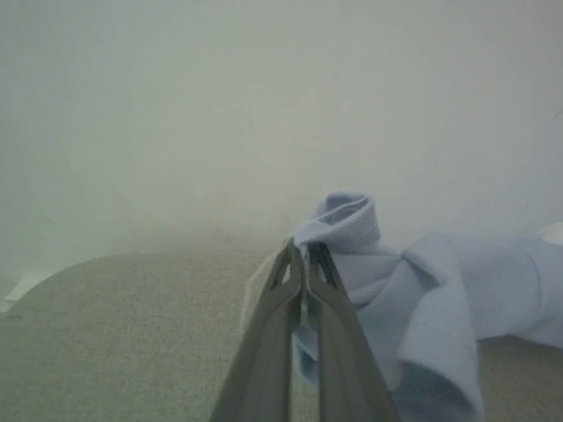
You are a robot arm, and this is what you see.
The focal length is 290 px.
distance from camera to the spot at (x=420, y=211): 36.1 centimeters
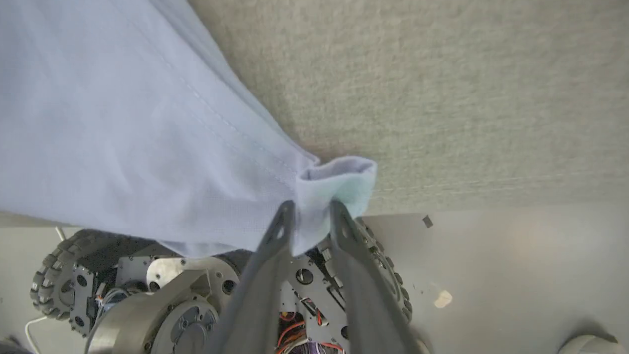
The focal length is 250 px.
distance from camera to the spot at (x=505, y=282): 40.8 centimeters
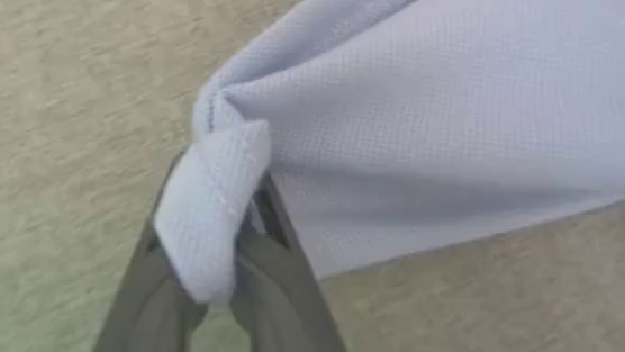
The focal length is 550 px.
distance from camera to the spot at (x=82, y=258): 11.5 centimeters
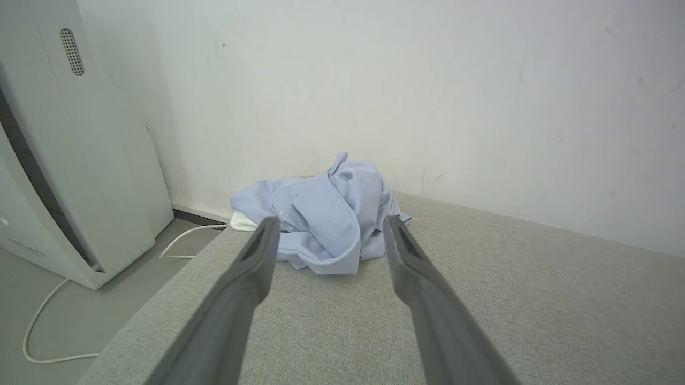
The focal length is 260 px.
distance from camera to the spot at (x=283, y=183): 41.4 centimeters
